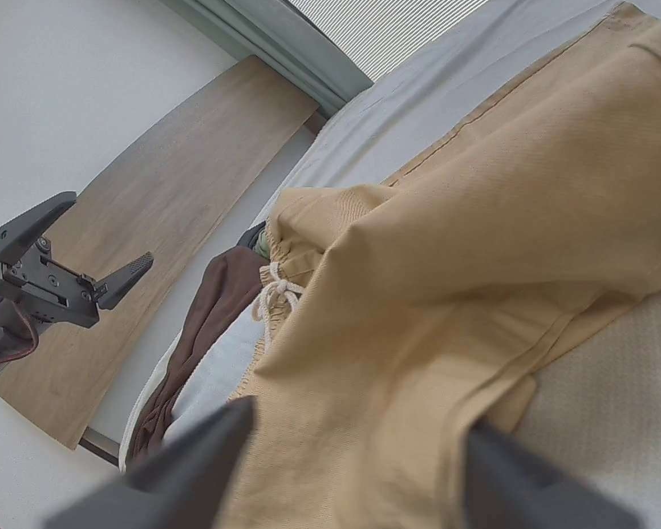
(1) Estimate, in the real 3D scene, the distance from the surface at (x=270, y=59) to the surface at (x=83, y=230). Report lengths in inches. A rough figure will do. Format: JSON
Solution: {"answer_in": 38}
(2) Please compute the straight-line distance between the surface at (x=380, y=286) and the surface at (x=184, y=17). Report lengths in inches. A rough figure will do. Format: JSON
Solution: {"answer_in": 63}
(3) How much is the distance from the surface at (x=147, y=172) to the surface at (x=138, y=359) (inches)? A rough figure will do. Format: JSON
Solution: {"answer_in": 22}
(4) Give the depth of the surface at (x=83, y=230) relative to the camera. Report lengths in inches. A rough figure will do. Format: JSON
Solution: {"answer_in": 27}
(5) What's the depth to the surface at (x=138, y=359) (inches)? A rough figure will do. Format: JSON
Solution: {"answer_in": 28}
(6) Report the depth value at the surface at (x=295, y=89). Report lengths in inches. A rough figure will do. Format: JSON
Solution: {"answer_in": 46}
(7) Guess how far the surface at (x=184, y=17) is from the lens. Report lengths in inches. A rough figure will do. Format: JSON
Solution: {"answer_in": 40}
